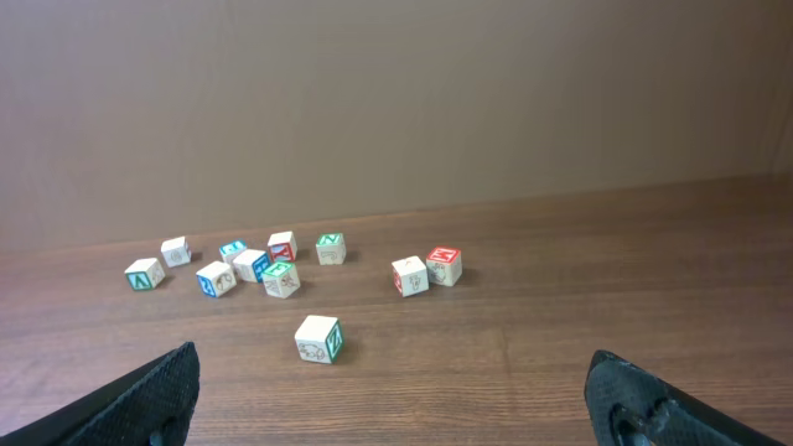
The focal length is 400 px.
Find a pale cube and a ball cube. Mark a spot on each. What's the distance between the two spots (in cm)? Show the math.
Pale cube: at (281, 280), depth ≈ 45.3 cm
Ball cube: at (411, 283), depth ≈ 42.7 cm
Gap across the image ≈ 14.5 cm
Depth gap = 45.3 − 42.7 = 2.6 cm
Distance = √(gap across the image² + depth gap²) = √(14.5² + 2.6²) = 14.7 cm
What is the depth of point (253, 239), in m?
0.618
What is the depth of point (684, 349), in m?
0.317
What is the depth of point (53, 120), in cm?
59.4
